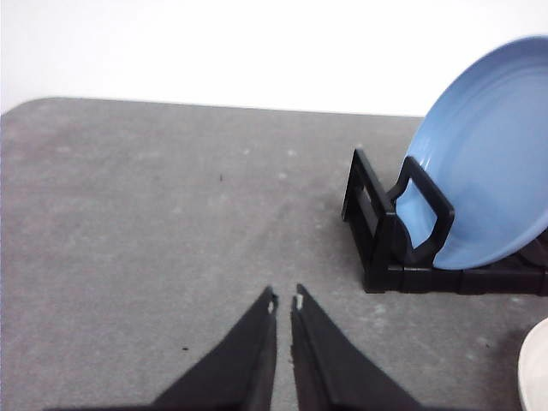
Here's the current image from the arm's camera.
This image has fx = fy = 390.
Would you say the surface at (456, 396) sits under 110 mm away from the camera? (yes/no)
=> no
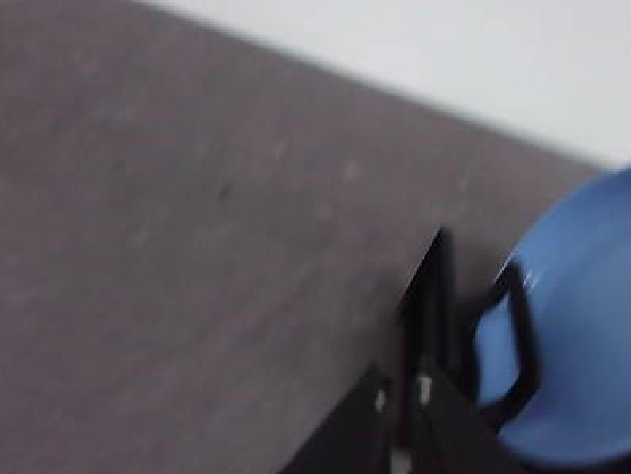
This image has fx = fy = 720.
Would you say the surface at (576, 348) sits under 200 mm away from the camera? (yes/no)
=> no
